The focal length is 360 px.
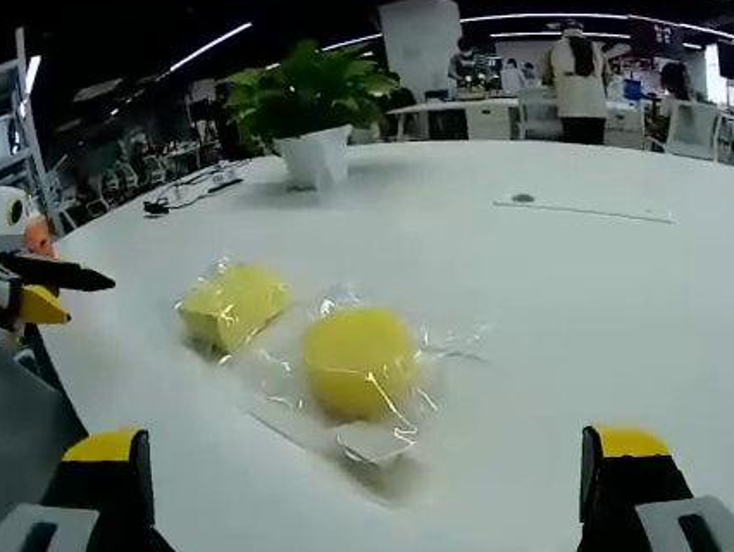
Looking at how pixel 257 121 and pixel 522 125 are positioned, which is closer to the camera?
pixel 257 121

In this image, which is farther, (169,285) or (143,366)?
(169,285)

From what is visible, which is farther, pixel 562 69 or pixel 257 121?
pixel 562 69

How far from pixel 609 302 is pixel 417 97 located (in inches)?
220.61

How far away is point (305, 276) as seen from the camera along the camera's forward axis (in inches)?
16.60

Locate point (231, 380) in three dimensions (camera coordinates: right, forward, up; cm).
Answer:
(-11.2, 27.9, -8.7)

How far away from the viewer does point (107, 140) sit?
4.433 m

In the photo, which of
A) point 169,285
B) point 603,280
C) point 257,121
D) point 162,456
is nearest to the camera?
point 162,456

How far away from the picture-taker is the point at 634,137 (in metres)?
2.176

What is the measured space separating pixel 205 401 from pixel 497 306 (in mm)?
261

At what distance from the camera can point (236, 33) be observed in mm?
4432

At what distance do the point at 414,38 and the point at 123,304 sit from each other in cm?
582.3

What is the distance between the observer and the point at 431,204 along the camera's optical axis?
1.885 ft

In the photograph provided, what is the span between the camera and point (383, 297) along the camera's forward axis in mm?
356

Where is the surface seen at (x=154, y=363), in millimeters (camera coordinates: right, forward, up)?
(-213, 313, -88)

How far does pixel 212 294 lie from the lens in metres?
0.333

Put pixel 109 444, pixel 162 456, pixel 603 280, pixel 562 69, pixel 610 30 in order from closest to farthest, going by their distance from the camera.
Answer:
pixel 109 444
pixel 162 456
pixel 603 280
pixel 562 69
pixel 610 30

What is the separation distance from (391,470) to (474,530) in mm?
62

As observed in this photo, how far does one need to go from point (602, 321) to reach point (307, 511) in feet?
0.866

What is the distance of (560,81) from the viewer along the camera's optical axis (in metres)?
2.102

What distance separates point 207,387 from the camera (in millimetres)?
275

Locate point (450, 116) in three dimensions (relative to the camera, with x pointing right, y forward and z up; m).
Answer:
(0.836, 3.325, 1.593)

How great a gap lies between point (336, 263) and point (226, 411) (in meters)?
0.237
